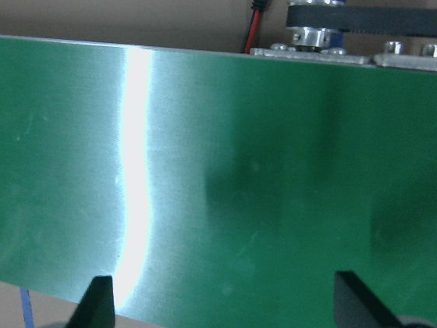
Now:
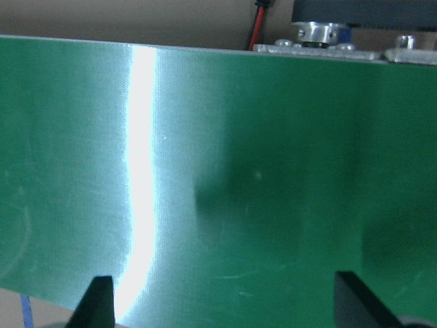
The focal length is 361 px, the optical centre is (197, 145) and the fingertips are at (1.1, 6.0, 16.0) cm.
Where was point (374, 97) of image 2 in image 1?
[364, 98]
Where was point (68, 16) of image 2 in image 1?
[66, 16]
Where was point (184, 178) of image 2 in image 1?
[181, 174]
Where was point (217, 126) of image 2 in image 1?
[214, 125]
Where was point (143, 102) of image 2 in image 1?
[140, 102]
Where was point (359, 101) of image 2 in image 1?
[350, 102]
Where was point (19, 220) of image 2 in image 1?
[14, 214]
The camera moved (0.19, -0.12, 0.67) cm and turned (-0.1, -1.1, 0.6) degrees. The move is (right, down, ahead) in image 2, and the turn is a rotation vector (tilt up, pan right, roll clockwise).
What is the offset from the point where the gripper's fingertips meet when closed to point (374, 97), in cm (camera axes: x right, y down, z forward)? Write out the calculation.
Match in image 1: (364, 98)
Lens distortion: small
With the camera's turn undone = (364, 98) rotated by (0.1, 1.1, -0.6) degrees = (372, 95)
Parallax in x = 372 - 374 = -2 px, too small to triangulate
Depth by eye ≈ 14.4 cm
Right of the camera = (x - centre x) × depth / focal length = (374 - 197) × 14.4 / 361 = 7.1 cm
Down from the camera = (y - centre y) × depth / focal length = (97 - 145) × 14.4 / 361 = -1.9 cm
Offset = (right, down, depth) - fingertips = (7.1, -1.9, 14.4) - (1.1, 6.0, 16.0) = (6.0, -7.9, -1.6) cm
Would closing now pinch that exact spot? no
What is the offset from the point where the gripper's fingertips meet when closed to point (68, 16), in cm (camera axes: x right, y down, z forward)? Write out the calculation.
Match in image 1: (66, 16)
Lens distortion: small
With the camera's turn undone = (66, 16) rotated by (0.1, 1.1, -0.6) degrees = (72, 18)
Parallax in x = 72 - 68 = 4 px, too small to triangulate
Depth by eye ≈ 24.6 cm
Right of the camera = (x - centre x) × depth / focal length = (68 - 197) × 24.6 / 361 = -8.8 cm
Down from the camera = (y - centre y) × depth / focal length = (16 - 145) × 24.6 / 361 = -8.8 cm
Offset = (right, down, depth) - fingertips = (-8.8, -8.8, 24.6) - (1.1, 6.0, 16.0) = (-9.9, -14.8, 8.6) cm
Would closing now pinch that exact spot? no
